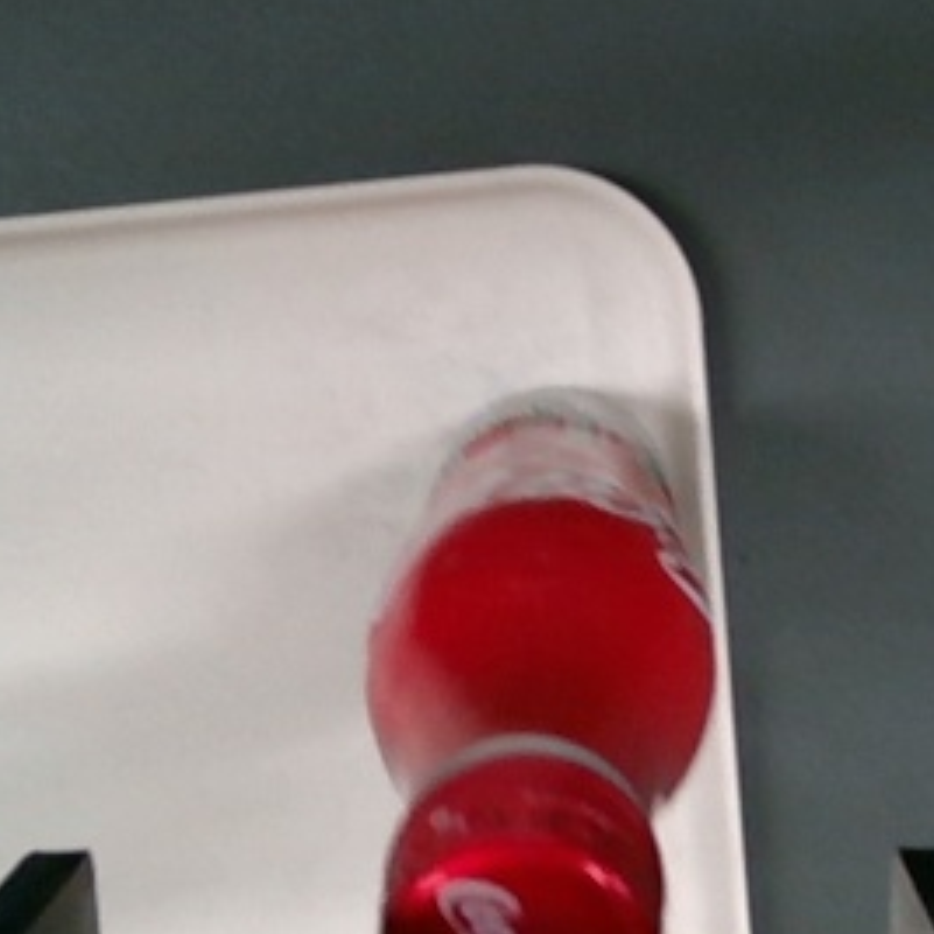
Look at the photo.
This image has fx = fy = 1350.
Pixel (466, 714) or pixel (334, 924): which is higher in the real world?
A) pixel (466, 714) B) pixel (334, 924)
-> A
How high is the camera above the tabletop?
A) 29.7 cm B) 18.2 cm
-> A
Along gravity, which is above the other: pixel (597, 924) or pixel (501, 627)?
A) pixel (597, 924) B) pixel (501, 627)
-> A
